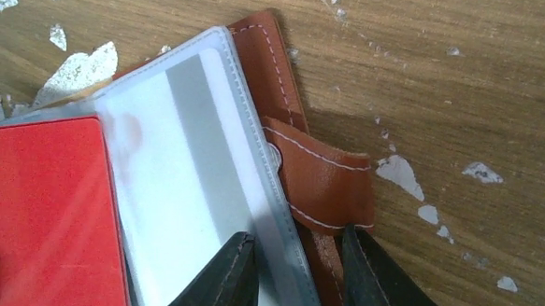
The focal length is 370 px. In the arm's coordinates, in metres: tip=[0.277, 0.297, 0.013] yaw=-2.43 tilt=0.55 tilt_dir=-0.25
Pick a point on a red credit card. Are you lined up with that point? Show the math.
Red credit card: at (62, 270)
Spot straight below the gripper: (301, 252)
Error right in the picture ≈ -0.074 m
Error up in the picture ≈ -0.010 m
Picture right, in the arm's axes = (cos(yaw), sin(yaw)) = (cos(-2.43), sin(-2.43)) = (-0.757, -0.653)
Picture up, in the arm's axes = (-sin(yaw), cos(yaw)) = (0.653, -0.757)
Move = error right * picture right + error up * picture up = -0.074 * (-0.757, -0.653) + (-0.010) * (0.653, -0.757) = (0.049, 0.056) m
Goal = tip + move = (0.277, 0.297) + (0.049, 0.056) = (0.326, 0.353) m
Length of the move = sqrt(0.049^2 + 0.056^2) = 0.074 m
Lined up (within 0.02 m)? 0.074 >= 0.02, so no
